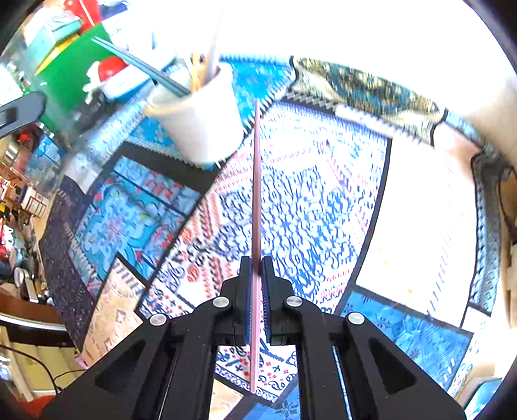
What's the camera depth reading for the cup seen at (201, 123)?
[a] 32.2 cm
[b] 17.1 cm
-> [b]
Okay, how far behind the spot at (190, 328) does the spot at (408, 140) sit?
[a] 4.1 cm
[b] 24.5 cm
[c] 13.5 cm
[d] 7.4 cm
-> [c]
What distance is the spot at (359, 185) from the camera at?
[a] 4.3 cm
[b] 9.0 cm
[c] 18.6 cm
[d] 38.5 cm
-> [c]
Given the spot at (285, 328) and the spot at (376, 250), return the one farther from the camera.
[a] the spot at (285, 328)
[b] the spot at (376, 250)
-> [b]
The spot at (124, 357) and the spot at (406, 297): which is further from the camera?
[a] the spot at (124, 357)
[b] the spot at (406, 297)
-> [b]
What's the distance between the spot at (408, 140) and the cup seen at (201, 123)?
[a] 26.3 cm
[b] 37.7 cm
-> [a]
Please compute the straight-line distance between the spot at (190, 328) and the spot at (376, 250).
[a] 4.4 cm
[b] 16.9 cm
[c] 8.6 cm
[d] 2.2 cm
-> [b]
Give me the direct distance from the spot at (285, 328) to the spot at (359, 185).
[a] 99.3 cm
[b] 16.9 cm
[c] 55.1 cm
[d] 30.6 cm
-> [b]
